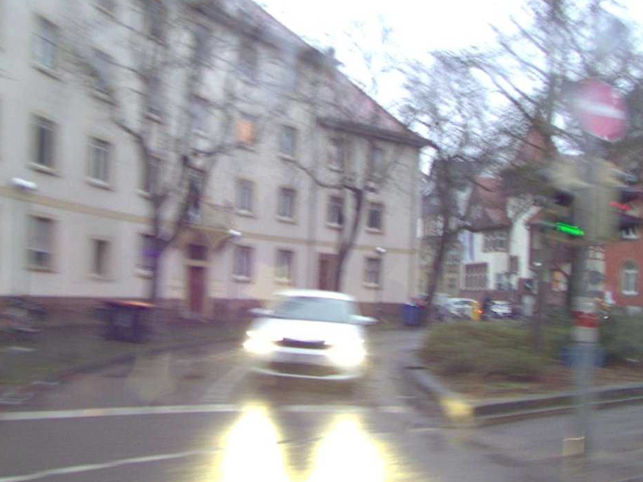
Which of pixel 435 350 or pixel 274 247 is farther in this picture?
pixel 274 247

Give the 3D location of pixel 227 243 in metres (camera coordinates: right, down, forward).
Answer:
(-4.20, 0.12, 30.31)

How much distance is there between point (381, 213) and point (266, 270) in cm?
935

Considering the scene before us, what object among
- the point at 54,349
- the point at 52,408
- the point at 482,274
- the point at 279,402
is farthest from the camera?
the point at 482,274

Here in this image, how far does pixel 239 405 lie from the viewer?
8.98m

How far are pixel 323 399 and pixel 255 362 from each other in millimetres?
1491

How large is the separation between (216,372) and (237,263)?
66.7 ft

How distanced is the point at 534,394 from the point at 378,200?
1180 inches

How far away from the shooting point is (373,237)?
129ft

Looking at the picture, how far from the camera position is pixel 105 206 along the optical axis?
2438 centimetres

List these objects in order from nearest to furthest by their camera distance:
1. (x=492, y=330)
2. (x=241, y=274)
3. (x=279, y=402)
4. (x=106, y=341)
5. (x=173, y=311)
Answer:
1. (x=279, y=402)
2. (x=106, y=341)
3. (x=492, y=330)
4. (x=173, y=311)
5. (x=241, y=274)

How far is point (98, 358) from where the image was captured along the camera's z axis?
13651 mm

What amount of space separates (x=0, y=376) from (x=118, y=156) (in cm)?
1598

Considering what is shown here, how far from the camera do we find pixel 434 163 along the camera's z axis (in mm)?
30378

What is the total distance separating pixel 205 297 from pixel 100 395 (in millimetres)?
20536

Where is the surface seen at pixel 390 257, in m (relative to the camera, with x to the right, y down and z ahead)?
(3.82, 0.93, 40.01)

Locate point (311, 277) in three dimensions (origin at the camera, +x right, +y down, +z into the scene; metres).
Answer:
(-0.60, 1.86, 35.88)

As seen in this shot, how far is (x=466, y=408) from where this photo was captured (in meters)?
8.89

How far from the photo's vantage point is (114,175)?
24862mm

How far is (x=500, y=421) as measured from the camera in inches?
352

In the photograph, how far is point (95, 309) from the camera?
23.9 metres

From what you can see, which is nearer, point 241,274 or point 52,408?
point 52,408
